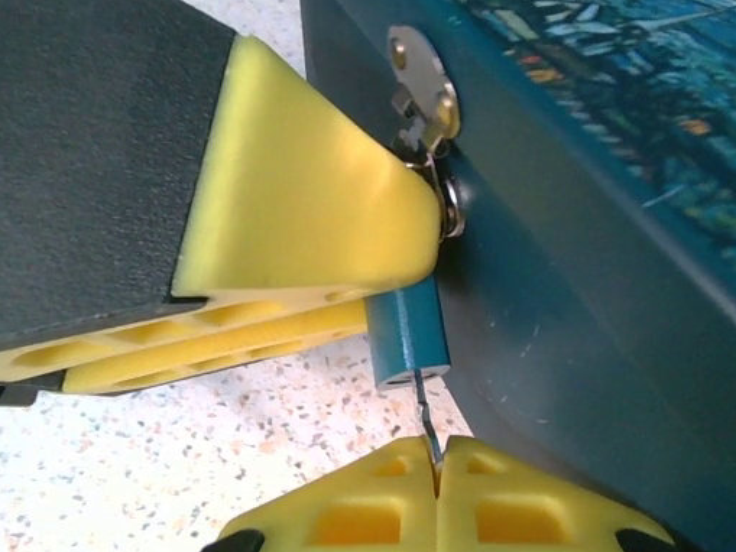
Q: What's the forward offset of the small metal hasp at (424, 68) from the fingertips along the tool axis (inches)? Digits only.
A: 0.7
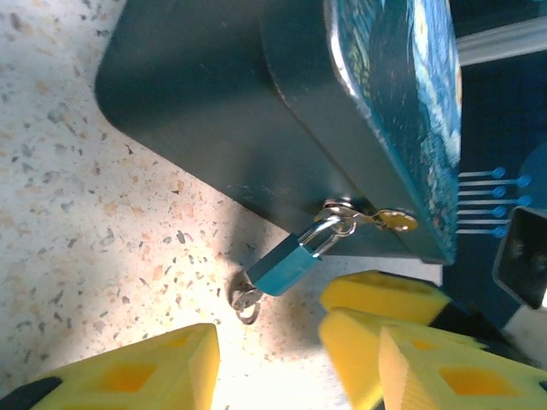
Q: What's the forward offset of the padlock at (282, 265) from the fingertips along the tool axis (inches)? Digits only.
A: 1.7
